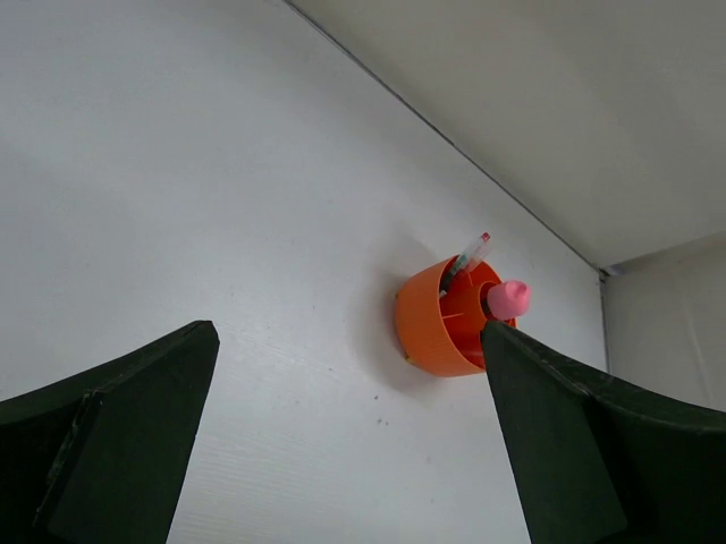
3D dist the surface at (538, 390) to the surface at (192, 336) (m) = 0.094
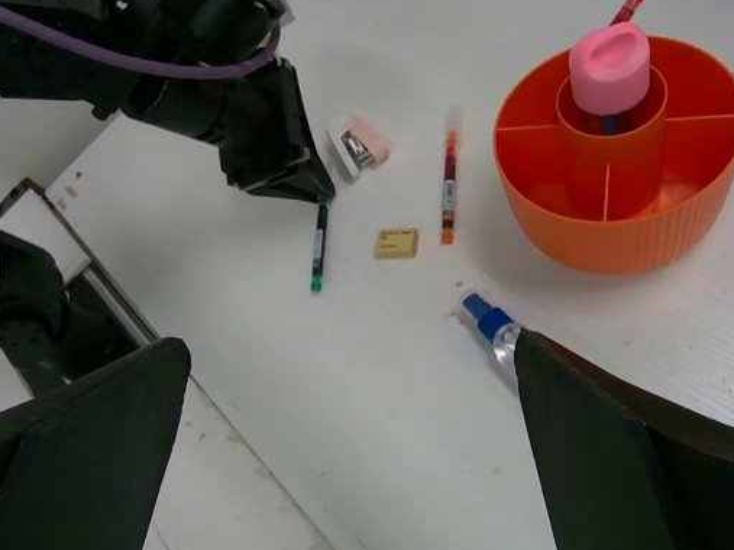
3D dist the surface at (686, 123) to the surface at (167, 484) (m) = 0.461
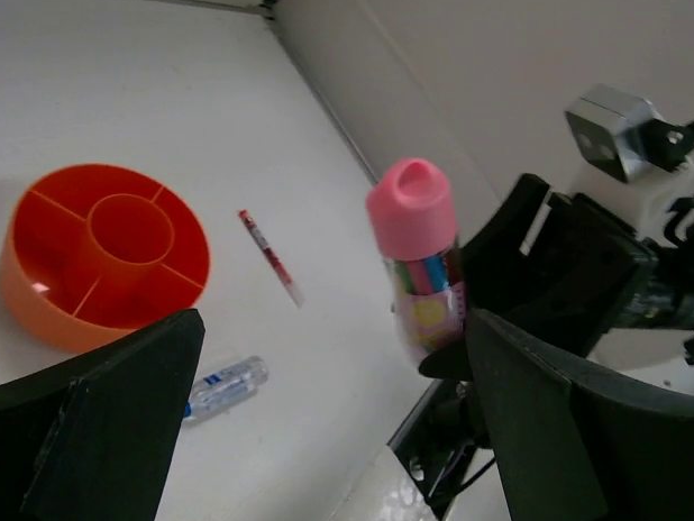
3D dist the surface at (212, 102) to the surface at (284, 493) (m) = 0.512
